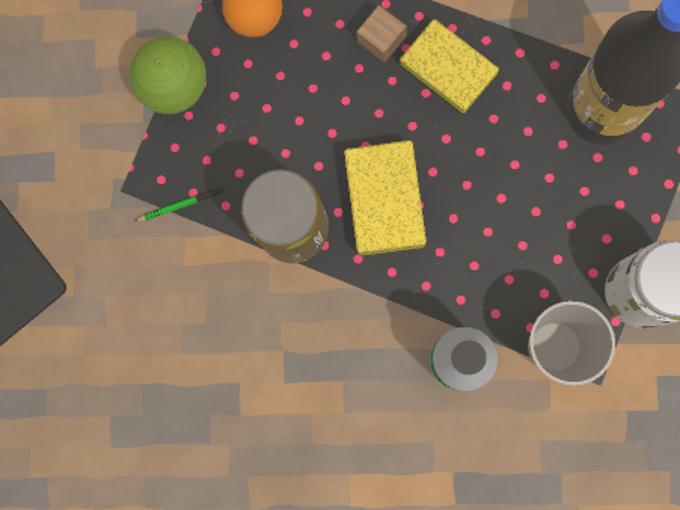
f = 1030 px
**What's the camera depth reading for the pencil @ (181, 204)?
(A) 61.2 centimetres
(B) 34.3 centimetres
(C) 109.3 centimetres
(D) 195.1 centimetres**
C

**Estimate the distance that separates the jar @ (661, 284) and the point at (255, 193).
(A) 19.0 centimetres
(B) 37.3 centimetres
(C) 143.5 centimetres
(D) 73.2 centimetres**
B

**Which is nearer to us in this shot, the bottle @ (634, 68) or the point at (143, 47)?
(A) the point at (143, 47)
(B) the bottle @ (634, 68)**
B

**I'd like to know which is nearer the camera: the point at (517, 240) or the jar @ (661, 284).
(A) the jar @ (661, 284)
(B) the point at (517, 240)**
A

**Distance of the point at (169, 88) from the lens?
(A) 104.6 centimetres
(B) 424.6 centimetres
(C) 855.4 centimetres
(D) 210.7 centimetres**
A

